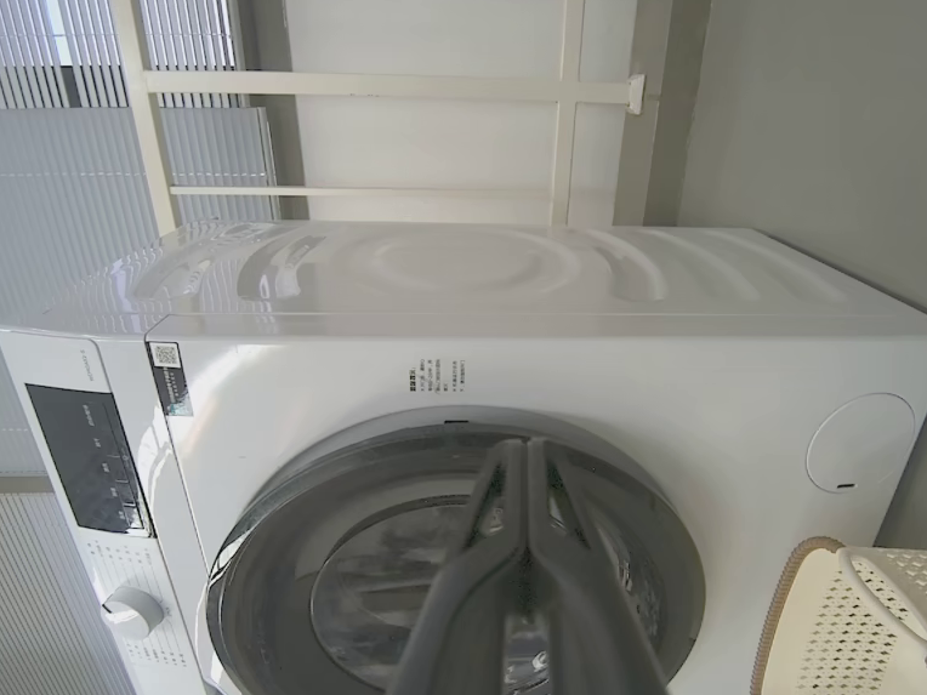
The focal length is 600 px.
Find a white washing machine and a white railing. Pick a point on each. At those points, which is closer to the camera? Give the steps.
White washing machine: pixel (279, 379), depth ≈ 44.8 cm
White railing: pixel (564, 91), depth ≈ 112.1 cm
Depths: 44.8 < 112.1
Closer to the camera: white washing machine
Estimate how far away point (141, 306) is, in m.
0.475
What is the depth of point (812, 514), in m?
0.530
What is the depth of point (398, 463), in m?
0.441
